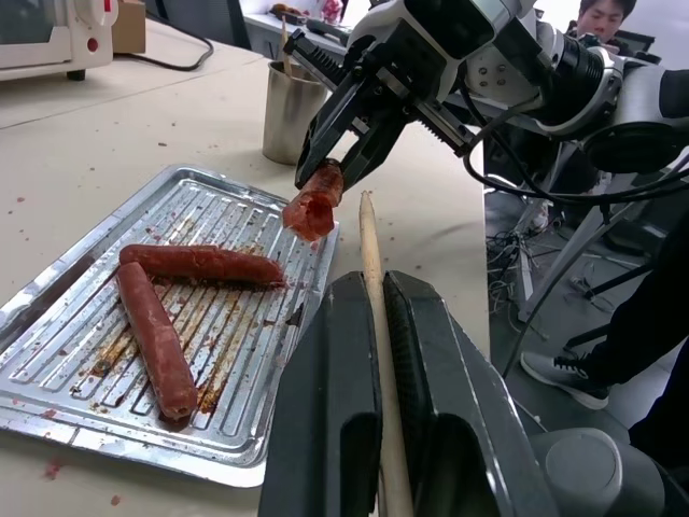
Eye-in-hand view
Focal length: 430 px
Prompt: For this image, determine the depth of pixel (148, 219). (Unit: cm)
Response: 28.5

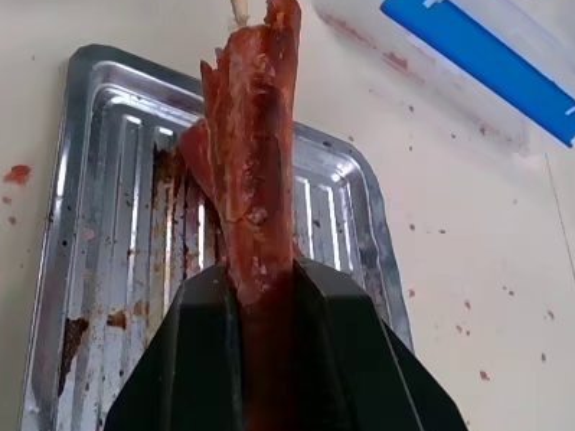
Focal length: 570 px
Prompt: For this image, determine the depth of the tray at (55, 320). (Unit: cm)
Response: 14.4

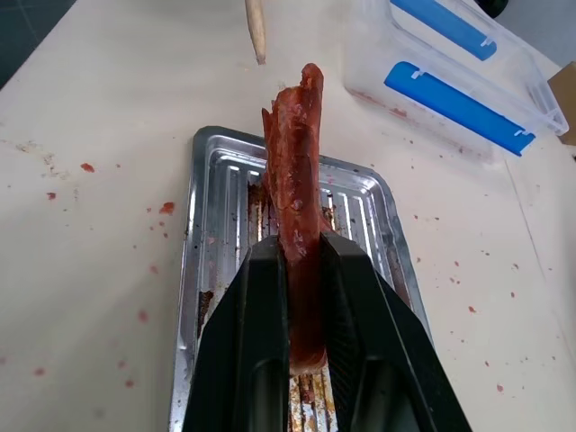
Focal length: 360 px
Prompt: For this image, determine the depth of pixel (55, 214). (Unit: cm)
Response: 16.3

